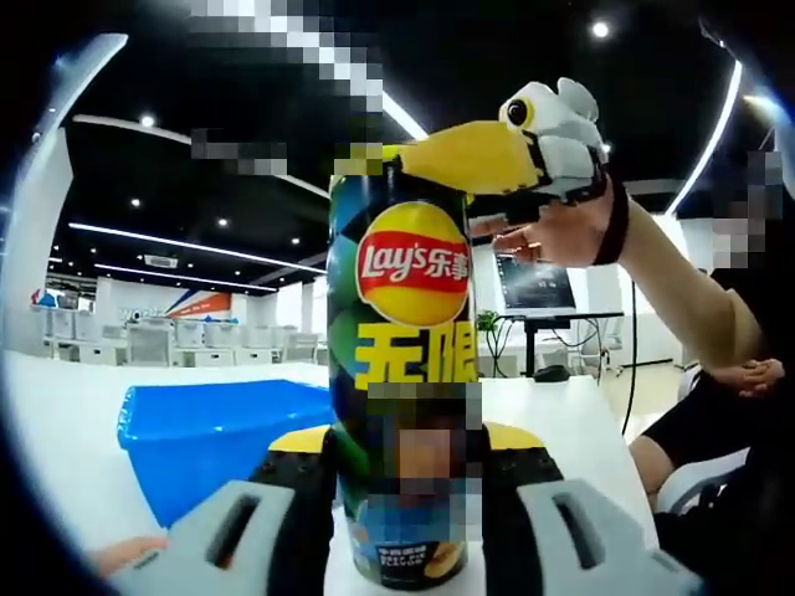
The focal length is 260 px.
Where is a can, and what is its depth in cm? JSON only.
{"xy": [401, 307], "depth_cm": 8.6}
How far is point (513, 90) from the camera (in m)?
1.633
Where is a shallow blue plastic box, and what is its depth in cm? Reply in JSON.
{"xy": [225, 441], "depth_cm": 12.0}
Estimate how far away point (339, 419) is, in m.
0.090
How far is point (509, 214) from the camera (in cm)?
16.9
